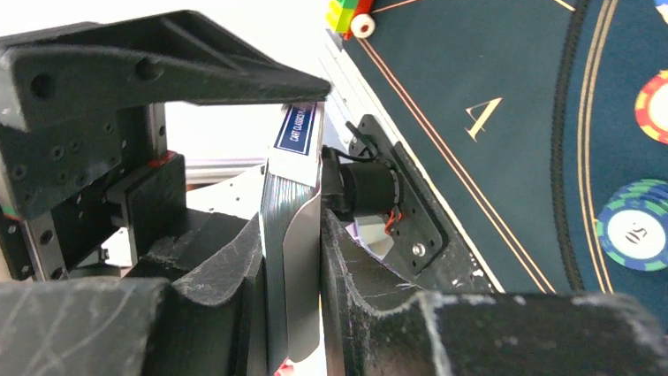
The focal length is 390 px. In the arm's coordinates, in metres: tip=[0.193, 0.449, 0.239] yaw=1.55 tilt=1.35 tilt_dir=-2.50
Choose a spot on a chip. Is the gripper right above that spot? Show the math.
Chip: pixel (633, 218)
Going straight down, the gripper lands at: (623, 222)
Error right in the picture ≈ 0.005 m
Error up in the picture ≈ 0.002 m
Picture right, in the arm's axes = (cos(yaw), sin(yaw)) = (cos(1.55), sin(1.55)) = (0.021, 1.000)
Picture up, in the arm's axes = (-sin(yaw), cos(yaw)) = (-1.000, 0.021)
Move = error right × picture right + error up × picture up = 0.005 × (0.021, 1.000) + 0.002 × (-1.000, 0.021) = (-0.002, 0.005) m
Goal = tip + move = (0.193, 0.449) + (-0.002, 0.005) = (0.191, 0.454) m
Distance to move = √((-0.002)² + 0.005²) = 0.005 m
Lined up (within 0.02 m)? 0.005 < 0.02, so yes
